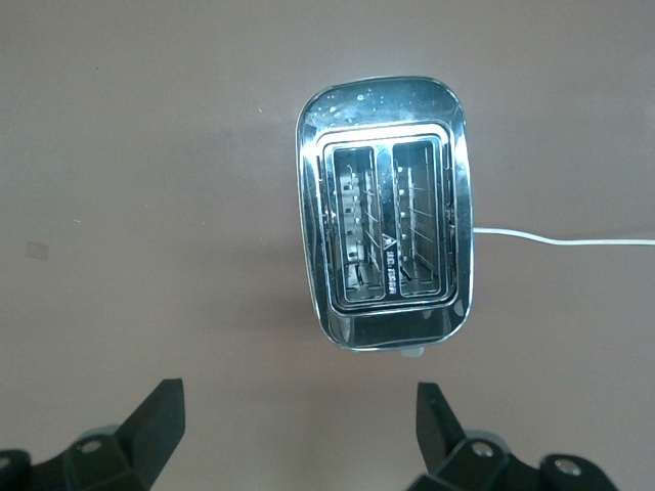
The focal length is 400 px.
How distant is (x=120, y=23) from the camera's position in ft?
1.63

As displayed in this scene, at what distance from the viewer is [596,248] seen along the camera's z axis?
0.55 meters

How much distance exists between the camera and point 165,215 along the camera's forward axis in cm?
53.7

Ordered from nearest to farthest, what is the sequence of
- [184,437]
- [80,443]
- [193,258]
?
1. [80,443]
2. [193,258]
3. [184,437]

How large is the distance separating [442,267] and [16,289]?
1.886ft

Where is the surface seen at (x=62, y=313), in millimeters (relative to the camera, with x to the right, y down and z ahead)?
(-380, 94, 557)

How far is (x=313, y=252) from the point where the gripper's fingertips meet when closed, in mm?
206

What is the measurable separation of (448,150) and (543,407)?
461 mm

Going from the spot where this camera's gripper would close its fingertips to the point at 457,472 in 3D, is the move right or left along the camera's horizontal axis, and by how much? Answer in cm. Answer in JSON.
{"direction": "right", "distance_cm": 4.2}

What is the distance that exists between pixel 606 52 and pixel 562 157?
0.455 ft

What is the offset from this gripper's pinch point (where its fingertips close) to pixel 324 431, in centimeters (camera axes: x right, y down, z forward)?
(0.3, 21.8, 43.0)

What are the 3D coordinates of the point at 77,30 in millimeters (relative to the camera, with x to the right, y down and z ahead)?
(-321, -276, 498)

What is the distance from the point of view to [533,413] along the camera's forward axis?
592mm

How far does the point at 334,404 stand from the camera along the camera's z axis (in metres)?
0.59

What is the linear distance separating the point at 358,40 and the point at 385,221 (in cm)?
27.6

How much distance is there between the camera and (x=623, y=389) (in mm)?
586

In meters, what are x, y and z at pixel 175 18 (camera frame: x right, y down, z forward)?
(-0.196, -0.289, 0.497)

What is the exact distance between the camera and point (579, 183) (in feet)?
1.75

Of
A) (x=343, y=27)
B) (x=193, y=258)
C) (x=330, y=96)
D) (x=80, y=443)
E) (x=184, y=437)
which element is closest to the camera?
(x=80, y=443)

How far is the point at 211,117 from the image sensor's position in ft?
1.70

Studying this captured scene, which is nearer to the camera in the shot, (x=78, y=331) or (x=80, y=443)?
(x=80, y=443)

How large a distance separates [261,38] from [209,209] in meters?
0.23

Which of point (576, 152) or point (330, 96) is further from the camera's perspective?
point (576, 152)

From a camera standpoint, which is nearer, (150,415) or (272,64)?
(150,415)

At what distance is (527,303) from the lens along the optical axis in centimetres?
56.3

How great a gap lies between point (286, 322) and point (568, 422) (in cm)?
45.4

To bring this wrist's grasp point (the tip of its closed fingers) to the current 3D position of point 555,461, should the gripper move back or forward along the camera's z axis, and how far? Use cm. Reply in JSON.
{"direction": "back", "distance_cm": 6.6}
